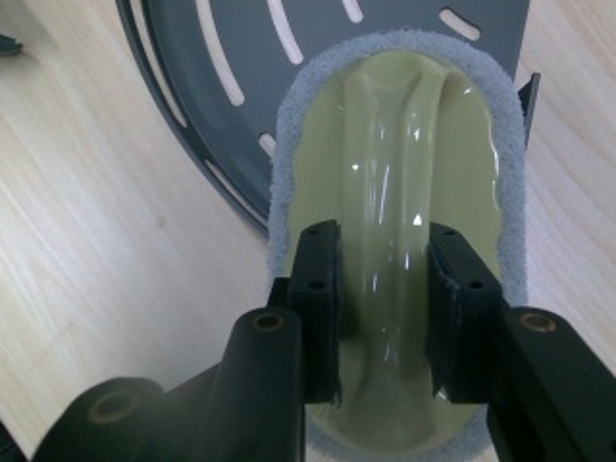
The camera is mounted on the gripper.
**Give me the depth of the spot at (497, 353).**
0.072 meters

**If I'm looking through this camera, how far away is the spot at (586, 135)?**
0.216 meters

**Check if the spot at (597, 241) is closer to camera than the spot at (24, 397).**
yes

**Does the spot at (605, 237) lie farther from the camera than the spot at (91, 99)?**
no

